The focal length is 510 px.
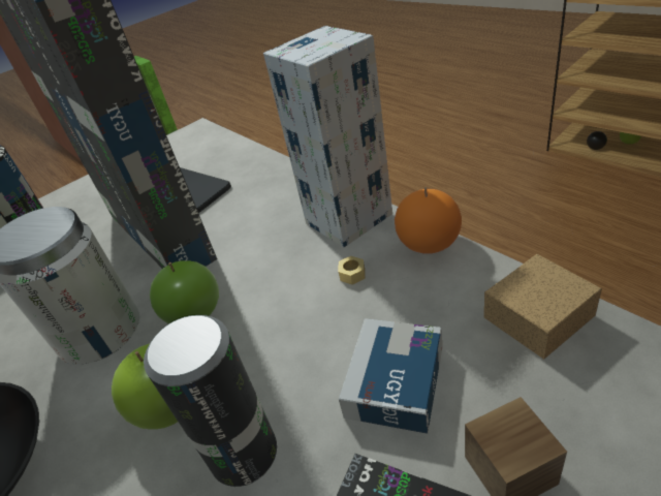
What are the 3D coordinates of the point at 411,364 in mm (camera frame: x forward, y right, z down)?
(398, 63, 91)

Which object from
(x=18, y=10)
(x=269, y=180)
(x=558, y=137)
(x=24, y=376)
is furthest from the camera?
(x=558, y=137)

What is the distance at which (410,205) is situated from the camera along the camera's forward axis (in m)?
0.50

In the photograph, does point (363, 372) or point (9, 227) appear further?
point (9, 227)

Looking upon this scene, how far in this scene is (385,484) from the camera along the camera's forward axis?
33.8 centimetres

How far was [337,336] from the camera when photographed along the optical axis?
468 millimetres

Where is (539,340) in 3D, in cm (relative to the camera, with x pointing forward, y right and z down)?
(40.4, 16.6, 7.3)

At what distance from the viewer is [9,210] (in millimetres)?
654

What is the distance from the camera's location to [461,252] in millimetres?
525

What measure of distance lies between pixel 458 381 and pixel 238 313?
22.4cm

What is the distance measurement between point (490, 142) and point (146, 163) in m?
1.80

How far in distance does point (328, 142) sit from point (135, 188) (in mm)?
189

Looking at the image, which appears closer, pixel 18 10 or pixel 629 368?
pixel 629 368

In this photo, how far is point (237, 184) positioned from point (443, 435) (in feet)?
1.48

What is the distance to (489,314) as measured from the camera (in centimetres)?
44.5

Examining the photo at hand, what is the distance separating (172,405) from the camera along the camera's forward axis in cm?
30.8

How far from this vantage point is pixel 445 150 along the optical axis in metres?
2.06
